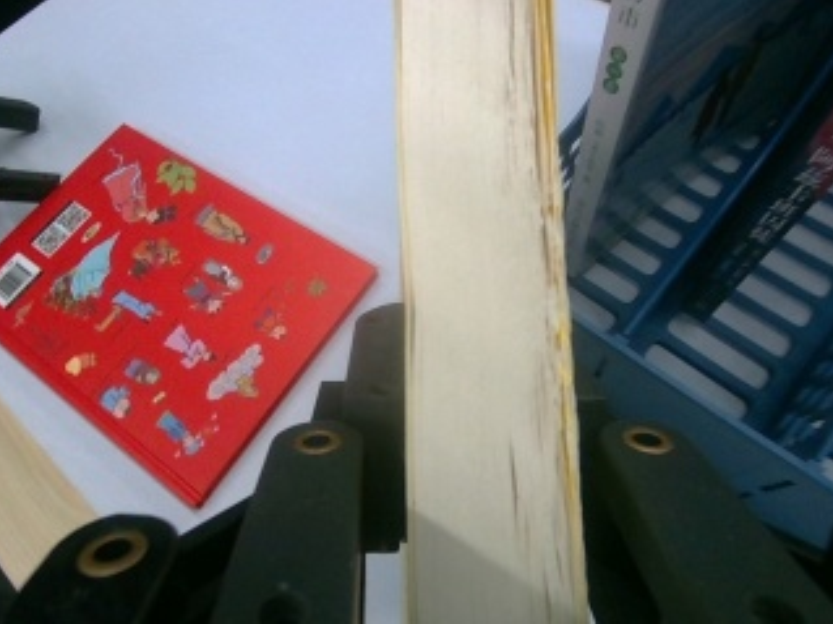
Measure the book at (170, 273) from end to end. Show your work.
Real span: about 17.4 cm
Edge pixels: (71, 403), (237, 188)
Apparent span = sqrt((237 - 71)^2 + (403 - 188)^2) = 272 px
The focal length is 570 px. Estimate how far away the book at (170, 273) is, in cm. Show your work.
Depth = focal length * real span / apparent span = 570 * 17.4 / 272 = 36.5 cm
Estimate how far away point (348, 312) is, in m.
0.354
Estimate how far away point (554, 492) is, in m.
0.067
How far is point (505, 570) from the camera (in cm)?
6.6
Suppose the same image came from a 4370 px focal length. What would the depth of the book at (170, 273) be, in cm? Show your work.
Depth = focal length * real span / apparent span = 4370 * 17.4 / 272 = 279.6 cm
